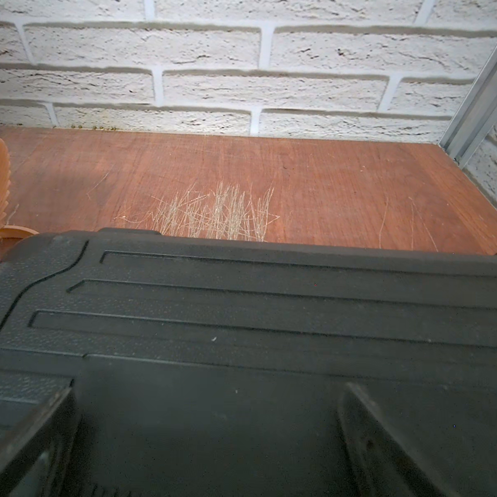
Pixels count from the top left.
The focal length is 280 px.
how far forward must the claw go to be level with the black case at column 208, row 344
2.5 cm
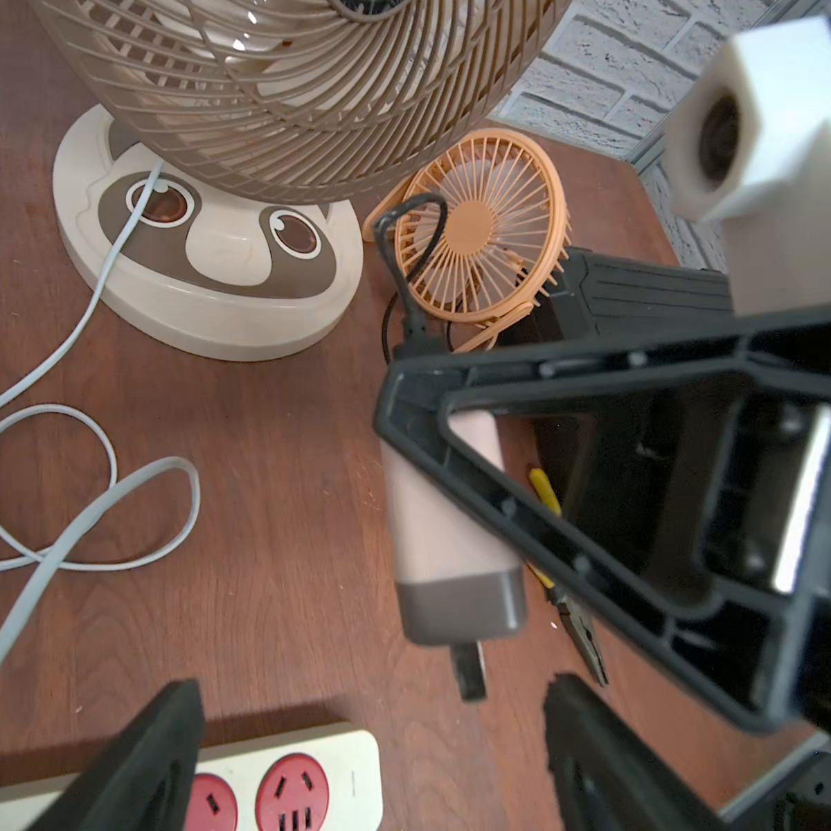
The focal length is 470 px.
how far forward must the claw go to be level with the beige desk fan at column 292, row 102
17.5 cm
